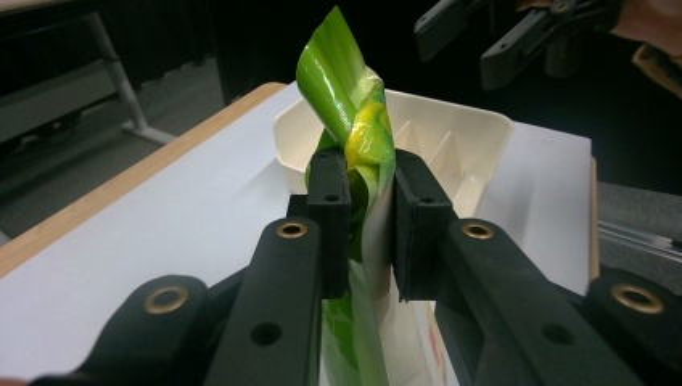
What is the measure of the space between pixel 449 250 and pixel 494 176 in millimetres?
409

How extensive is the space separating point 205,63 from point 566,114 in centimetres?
242.2

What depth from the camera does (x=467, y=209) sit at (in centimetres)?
38.8

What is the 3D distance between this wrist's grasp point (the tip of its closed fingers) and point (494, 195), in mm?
349

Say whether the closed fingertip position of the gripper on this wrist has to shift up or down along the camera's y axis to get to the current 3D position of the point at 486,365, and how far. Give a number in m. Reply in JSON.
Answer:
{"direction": "down", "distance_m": 0.023}

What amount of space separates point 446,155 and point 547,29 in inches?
9.18

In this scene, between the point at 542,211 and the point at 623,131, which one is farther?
the point at 623,131

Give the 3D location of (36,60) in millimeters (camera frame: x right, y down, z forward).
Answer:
(-1417, -616, 1616)

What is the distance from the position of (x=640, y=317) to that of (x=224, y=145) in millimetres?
515

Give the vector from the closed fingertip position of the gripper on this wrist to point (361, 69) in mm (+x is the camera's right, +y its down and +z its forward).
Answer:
(-3, -49, 7)

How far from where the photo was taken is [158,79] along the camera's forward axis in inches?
88.58

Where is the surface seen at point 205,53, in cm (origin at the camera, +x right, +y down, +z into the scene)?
(-95.8, -98.7, 247.2)

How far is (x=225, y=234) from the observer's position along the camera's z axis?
0.378 metres

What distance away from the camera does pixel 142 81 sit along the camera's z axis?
2.159 m

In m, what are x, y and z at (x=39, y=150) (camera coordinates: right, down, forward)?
(-1.501, -0.209, 1.727)

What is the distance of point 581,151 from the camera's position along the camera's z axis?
1.557 ft

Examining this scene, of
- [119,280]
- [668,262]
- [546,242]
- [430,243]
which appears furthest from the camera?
[668,262]

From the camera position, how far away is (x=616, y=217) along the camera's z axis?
4.102 ft

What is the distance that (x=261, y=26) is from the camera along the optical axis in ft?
4.116

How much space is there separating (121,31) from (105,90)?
0.571 metres

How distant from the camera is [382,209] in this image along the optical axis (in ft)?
0.304

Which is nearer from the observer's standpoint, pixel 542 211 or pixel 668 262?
pixel 542 211

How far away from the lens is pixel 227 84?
1473 mm

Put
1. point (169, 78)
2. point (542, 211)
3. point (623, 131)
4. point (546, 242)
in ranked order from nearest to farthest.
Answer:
1. point (546, 242)
2. point (542, 211)
3. point (623, 131)
4. point (169, 78)

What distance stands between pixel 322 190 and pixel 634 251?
1.435 metres

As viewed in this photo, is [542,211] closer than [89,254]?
No

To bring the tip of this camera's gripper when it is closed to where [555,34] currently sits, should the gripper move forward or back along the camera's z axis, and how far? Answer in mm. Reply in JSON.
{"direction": "forward", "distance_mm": 70}
